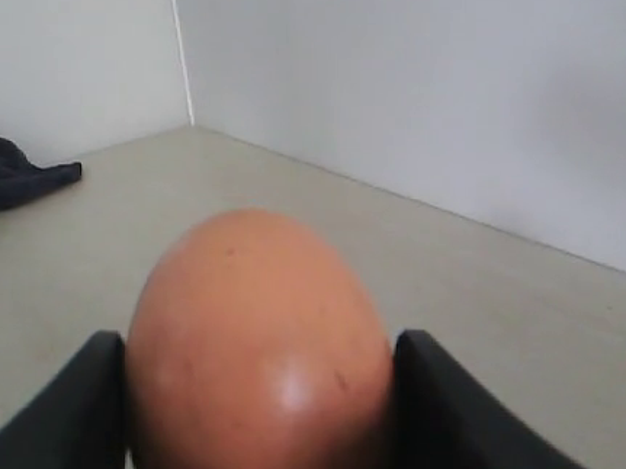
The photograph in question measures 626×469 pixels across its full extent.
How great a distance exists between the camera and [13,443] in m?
0.082

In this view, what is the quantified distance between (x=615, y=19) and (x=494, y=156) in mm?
128

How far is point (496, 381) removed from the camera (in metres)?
0.364

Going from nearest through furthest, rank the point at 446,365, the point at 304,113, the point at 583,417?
the point at 446,365
the point at 583,417
the point at 304,113

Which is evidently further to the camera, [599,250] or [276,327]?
[599,250]

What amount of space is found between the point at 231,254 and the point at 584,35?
0.372 metres

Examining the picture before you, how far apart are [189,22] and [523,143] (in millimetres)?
474

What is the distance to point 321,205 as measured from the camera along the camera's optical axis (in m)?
0.602

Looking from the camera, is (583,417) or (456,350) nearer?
(583,417)

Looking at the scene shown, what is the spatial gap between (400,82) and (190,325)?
1.583 ft

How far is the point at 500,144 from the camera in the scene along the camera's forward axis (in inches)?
19.54

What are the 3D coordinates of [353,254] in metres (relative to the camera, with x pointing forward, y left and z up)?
(0.509, -0.028, -0.014)

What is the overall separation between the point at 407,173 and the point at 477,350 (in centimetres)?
22.5

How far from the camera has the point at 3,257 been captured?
57.0 cm

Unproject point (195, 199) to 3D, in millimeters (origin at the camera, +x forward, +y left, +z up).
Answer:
(651, 108, 32)

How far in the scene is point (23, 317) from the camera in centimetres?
47.2

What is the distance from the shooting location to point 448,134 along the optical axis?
532mm

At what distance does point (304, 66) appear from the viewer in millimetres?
653

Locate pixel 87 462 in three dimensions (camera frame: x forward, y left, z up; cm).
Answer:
(9.2, 2.9, -2.9)

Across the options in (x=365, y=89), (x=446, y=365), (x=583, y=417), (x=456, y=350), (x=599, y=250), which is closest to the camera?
(x=446, y=365)

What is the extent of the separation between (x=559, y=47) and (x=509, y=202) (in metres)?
0.117

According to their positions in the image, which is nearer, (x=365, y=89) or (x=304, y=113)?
(x=365, y=89)

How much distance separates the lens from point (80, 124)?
0.812 meters
